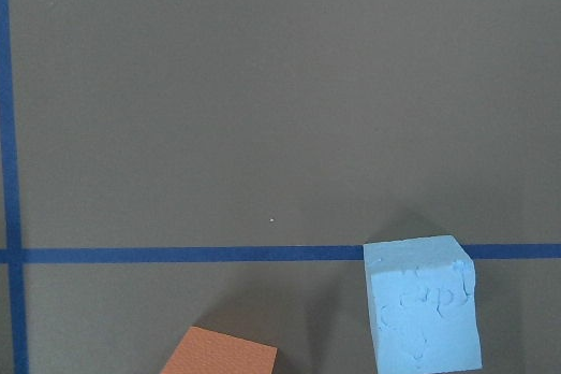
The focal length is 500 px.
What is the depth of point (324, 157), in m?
0.32
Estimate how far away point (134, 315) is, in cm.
32.9
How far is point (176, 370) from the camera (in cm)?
27.6
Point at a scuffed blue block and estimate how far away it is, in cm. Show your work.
Position in the image: (419, 278)
Edge pixels: (416, 239), (430, 373)
Apparent span = √((430 - 416)² + (373 - 239)²) = 135 px
Real span ≈ 7.8 cm
Distance = focal length × real span / apparent span = 500 × 7.8 / 135 = 28.9 cm
